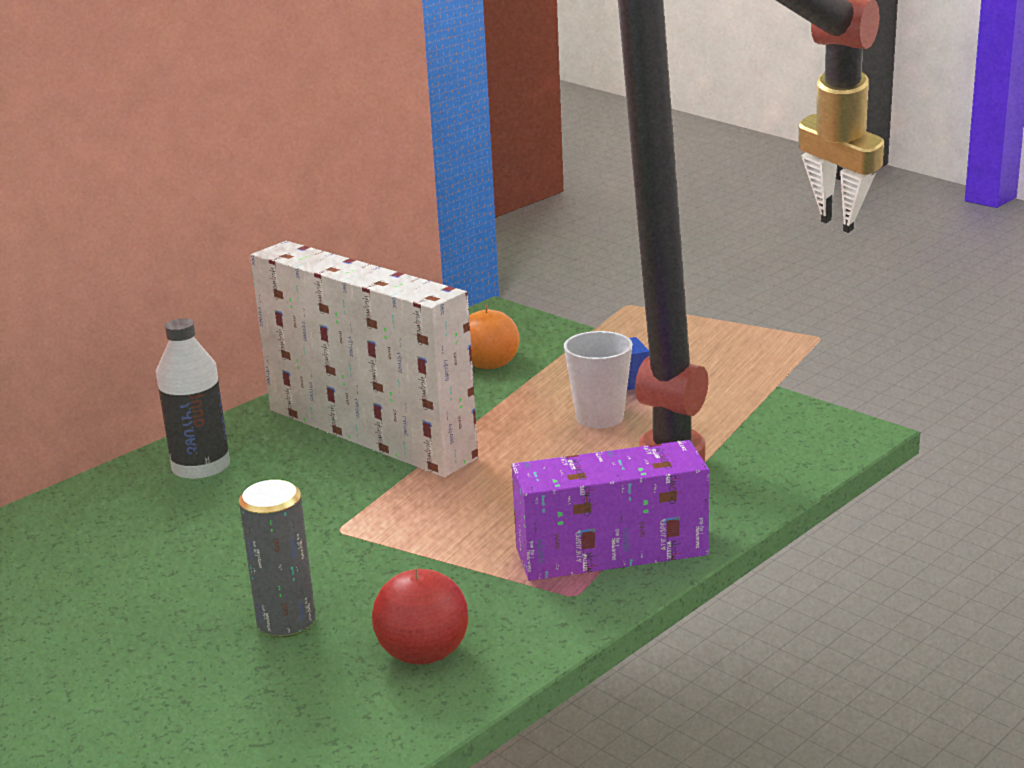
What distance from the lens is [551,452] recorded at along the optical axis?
1634 millimetres

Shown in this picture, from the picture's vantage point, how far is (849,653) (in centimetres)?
242.7

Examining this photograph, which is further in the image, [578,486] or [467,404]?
[467,404]

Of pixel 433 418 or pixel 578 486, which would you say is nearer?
pixel 578 486

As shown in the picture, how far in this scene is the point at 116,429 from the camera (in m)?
1.806

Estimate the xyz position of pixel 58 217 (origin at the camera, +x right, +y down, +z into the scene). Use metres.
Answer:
(-0.501, -0.184, 1.674)

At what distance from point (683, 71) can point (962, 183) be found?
1.212 m

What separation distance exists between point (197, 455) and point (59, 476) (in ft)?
0.821

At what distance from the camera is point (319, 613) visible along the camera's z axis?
1374 mm

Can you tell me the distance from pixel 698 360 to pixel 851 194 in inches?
10.44

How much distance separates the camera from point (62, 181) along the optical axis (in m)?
1.666

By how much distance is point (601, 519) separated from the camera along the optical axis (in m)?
1.392

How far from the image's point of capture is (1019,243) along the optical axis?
405.1 centimetres

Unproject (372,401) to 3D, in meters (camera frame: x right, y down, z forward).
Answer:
(-0.150, 0.019, 1.628)

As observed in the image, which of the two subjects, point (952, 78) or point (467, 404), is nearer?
point (467, 404)

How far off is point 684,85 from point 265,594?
14.102 feet

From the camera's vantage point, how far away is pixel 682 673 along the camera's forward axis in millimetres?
2400

